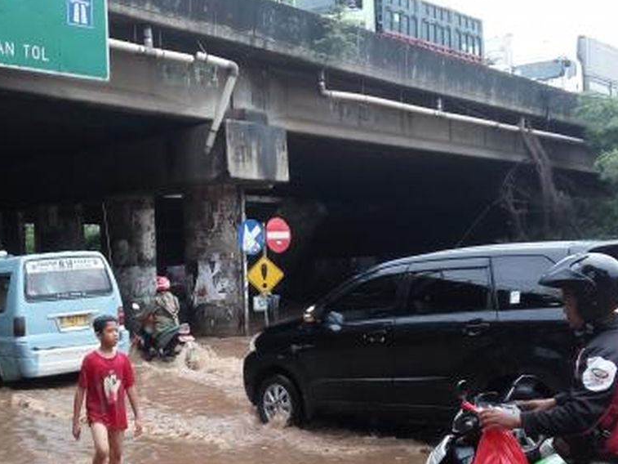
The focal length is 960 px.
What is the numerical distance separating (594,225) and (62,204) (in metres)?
15.9

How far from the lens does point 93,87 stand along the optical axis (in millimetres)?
14931

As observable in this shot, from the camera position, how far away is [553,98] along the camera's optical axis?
27.4 metres

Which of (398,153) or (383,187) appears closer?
(398,153)

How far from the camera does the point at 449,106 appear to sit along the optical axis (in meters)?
24.1

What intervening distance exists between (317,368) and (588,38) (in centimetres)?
2641

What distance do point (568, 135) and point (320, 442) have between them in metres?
22.9

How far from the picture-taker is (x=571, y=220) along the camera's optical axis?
2898 cm

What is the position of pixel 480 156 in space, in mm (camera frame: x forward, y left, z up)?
(25884, -4533, 2008)

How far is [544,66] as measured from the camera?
107 feet

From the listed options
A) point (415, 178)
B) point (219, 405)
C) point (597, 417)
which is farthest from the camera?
point (415, 178)

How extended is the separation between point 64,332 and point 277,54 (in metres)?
7.22

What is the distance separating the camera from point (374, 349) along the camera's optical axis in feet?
28.0

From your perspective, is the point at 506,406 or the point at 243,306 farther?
the point at 243,306

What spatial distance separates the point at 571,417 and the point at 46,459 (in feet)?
20.4

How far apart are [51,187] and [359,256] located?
19.7 m

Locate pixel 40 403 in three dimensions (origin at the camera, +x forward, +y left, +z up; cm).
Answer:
(1139, 320, -205)

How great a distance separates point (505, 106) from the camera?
24815 millimetres

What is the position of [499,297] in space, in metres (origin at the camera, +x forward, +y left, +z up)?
(7.83, -1.51, -0.52)

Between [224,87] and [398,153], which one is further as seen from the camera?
[398,153]

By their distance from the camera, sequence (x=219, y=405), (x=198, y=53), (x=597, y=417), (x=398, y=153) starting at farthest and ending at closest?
1. (x=398, y=153)
2. (x=198, y=53)
3. (x=219, y=405)
4. (x=597, y=417)

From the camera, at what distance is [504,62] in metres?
32.5

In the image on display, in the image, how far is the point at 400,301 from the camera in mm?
8513
